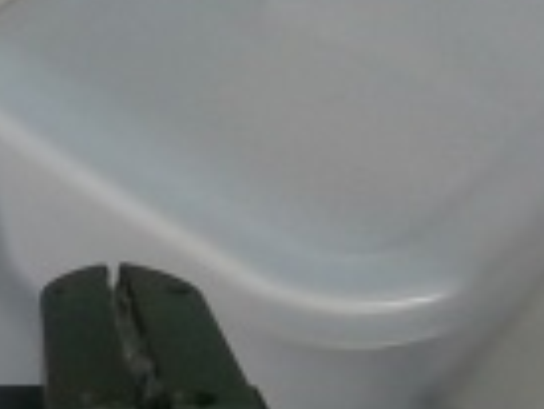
[request] Is the surface at (256, 260) farther from the camera than the surface at (252, 89), or is it the other way around?
A: the surface at (256, 260) B: the surface at (252, 89)
[reply] B
[request] the surface at (184, 232) vs the surface at (478, 21), which is further away
A: the surface at (184, 232) B: the surface at (478, 21)
[reply] B
[request] Compute the norm of the vector from the surface at (224, 283) to the surface at (212, 363).
A: 3 centimeters B: 7 centimeters C: 13 centimeters
[reply] B
